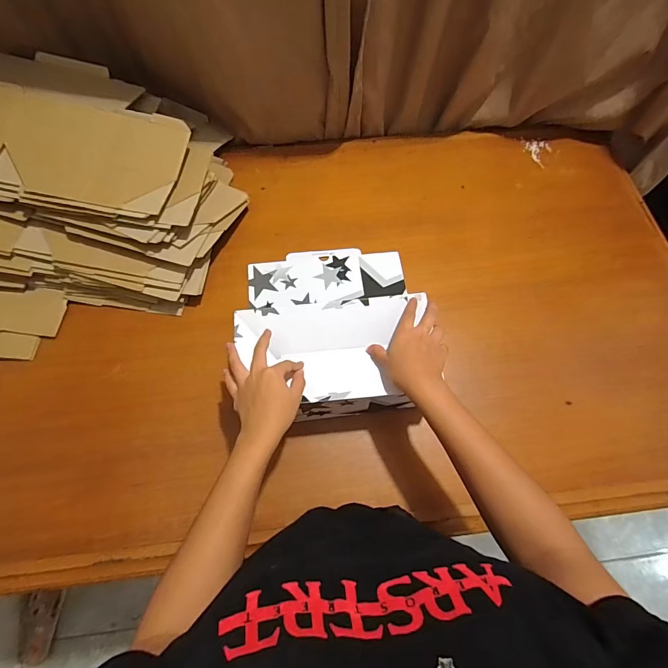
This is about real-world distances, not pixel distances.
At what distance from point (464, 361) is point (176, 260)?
0.505 m

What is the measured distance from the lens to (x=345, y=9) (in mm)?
553

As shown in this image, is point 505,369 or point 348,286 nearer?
point 505,369

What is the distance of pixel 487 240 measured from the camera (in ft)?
2.387

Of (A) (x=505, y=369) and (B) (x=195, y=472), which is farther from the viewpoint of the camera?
(A) (x=505, y=369)

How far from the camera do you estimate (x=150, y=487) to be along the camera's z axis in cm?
54.2

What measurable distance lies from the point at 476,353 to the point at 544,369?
0.108m

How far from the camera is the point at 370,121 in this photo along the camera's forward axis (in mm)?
792

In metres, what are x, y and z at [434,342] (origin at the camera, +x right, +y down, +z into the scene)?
(0.132, 0.011, 0.493)

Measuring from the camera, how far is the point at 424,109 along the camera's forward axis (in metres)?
0.777

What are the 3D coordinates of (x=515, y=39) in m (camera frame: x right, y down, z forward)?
(0.319, -0.518, 0.663)

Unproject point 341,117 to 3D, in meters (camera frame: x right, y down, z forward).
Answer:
(0.015, -0.433, 0.756)

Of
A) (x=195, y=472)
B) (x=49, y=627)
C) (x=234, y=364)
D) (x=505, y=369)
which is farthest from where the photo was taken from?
(x=49, y=627)

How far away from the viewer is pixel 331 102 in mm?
712

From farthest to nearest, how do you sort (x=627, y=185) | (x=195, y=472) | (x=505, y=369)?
1. (x=627, y=185)
2. (x=505, y=369)
3. (x=195, y=472)

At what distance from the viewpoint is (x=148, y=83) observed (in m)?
0.780

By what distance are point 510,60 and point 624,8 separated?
0.544 ft

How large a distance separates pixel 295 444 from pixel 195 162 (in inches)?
19.86

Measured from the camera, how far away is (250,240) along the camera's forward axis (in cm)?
71.0

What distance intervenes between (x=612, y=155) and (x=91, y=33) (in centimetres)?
108.4

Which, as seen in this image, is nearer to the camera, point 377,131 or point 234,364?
point 234,364

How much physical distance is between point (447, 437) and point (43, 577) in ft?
1.824

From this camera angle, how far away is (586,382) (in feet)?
1.991
